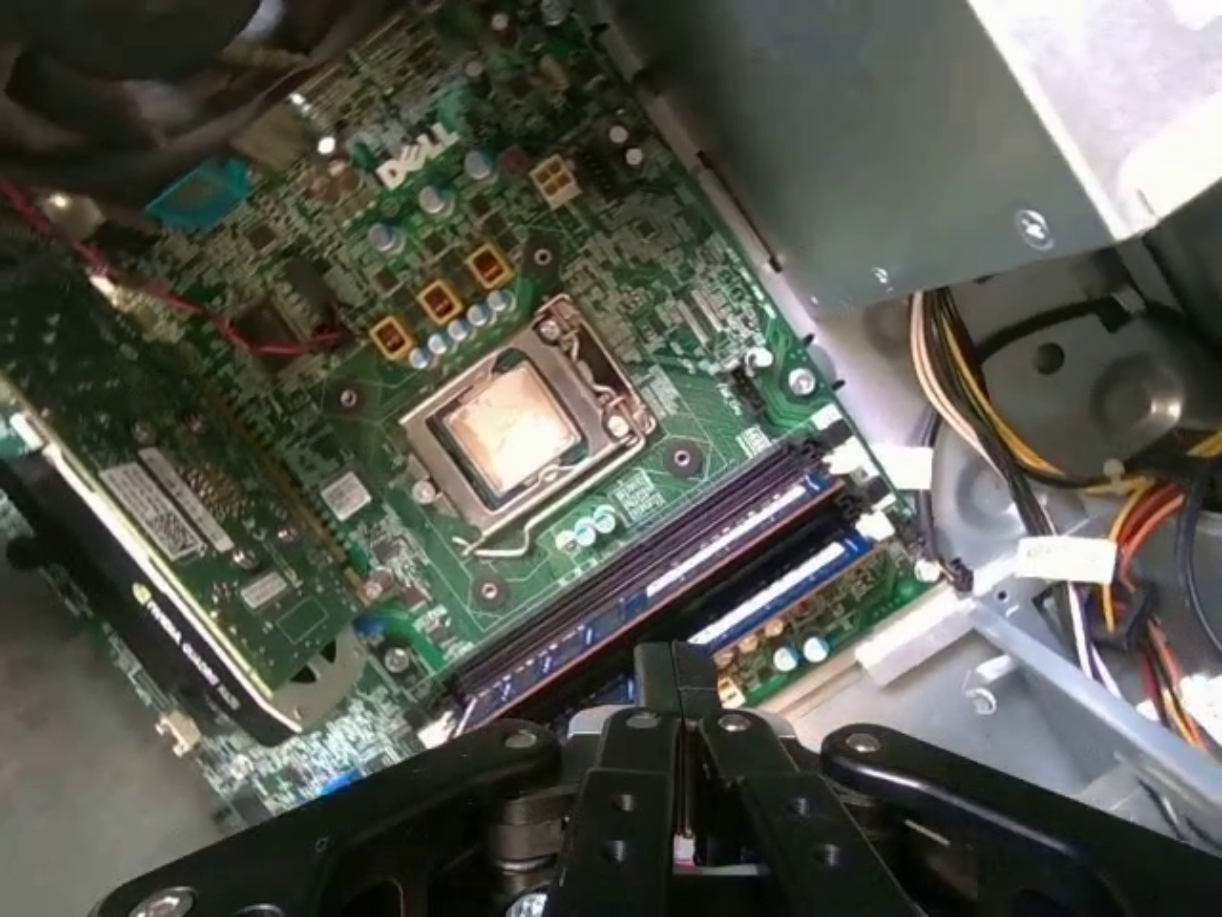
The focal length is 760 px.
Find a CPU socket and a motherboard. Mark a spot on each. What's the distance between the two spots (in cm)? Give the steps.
CPU socket: at (520, 434), depth ≈ 23.0 cm
Motherboard: at (426, 400), depth ≈ 23.1 cm
Difference in the image plane ≈ 3.1 cm
Depth difference = 23.1 - 23.0 = 0.1 cm
Straight-line distance = √(difference in the image plane² + depth difference²) = √(3.1² + 0.1²) = 3.1 cm
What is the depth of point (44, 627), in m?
0.237
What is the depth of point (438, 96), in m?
0.223
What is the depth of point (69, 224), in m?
0.207
